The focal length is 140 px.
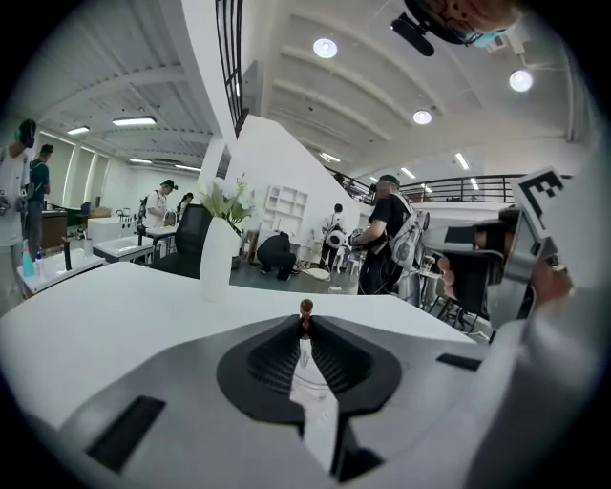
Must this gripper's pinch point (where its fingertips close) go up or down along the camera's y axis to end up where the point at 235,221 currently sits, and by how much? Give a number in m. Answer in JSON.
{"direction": "up", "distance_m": 0.111}

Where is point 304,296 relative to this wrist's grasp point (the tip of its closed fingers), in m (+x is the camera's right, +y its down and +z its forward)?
(-0.010, 0.126, 0.369)

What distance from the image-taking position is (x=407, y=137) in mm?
4860

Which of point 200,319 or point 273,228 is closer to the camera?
point 200,319

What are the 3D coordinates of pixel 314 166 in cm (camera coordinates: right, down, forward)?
(28.2, -219.7, 377.5)

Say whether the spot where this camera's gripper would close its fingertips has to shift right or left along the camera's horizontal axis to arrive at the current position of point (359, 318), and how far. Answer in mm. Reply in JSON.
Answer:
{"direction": "right", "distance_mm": 163}

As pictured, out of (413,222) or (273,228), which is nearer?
(413,222)

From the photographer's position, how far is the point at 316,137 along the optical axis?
22.959 feet

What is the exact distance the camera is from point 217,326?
24.8 cm

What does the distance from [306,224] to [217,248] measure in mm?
3739

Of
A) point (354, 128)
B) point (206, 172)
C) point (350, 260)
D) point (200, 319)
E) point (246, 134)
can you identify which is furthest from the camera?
point (354, 128)

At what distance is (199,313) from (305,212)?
3.81 m

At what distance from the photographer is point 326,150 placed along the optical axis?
7838 mm

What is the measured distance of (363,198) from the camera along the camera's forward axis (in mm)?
7092

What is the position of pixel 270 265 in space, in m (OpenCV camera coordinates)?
(-0.618, 0.392, 2.579)

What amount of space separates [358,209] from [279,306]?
4907mm

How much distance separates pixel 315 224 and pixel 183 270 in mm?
3464

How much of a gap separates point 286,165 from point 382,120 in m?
5.30

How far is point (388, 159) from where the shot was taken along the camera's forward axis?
20.446 ft

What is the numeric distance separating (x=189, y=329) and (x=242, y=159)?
406.1 cm

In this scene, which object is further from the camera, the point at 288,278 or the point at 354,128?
the point at 354,128

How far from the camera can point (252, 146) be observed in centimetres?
323.8

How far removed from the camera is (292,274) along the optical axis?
310.2 cm

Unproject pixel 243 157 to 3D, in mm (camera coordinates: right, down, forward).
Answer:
(-1561, -2257, 3235)

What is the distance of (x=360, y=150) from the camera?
719.1 centimetres

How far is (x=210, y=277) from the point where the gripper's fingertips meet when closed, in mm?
305

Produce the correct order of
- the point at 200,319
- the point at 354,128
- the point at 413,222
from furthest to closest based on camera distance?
the point at 354,128
the point at 413,222
the point at 200,319
